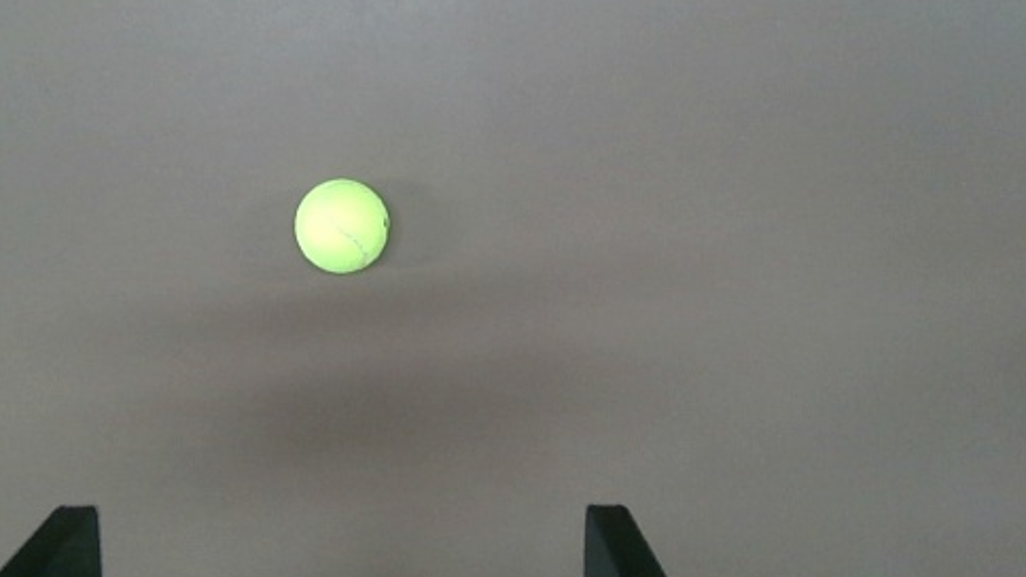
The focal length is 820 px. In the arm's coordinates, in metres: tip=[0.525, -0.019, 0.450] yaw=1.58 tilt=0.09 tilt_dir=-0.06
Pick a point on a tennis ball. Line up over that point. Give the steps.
Tennis ball: pixel (340, 215)
Spot straight below the gripper: (386, 188)
Error right in the picture ≈ -0.030 m
Error up in the picture ≈ -0.010 m
Picture right, in the arm's axes = (cos(yaw), sin(yaw)) = (cos(1.58), sin(1.58)) = (-0.009, 1.000)
Picture up, in the arm's axes = (-sin(yaw), cos(yaw)) = (-1.000, -0.009)
Move = error right × picture right + error up × picture up = -0.030 × (-0.009, 1.000) + (-0.010) × (-1.000, -0.009) = (0.010, -0.030) m
New position = tip + move = (0.525, -0.019) + (0.010, -0.030) = (0.535, -0.049) m
Distance to move = √(0.010² + (-0.030)²) = 0.032 m
Lined up before moving (within 0.02 m)? 0.032 ≥ 0.02, so no
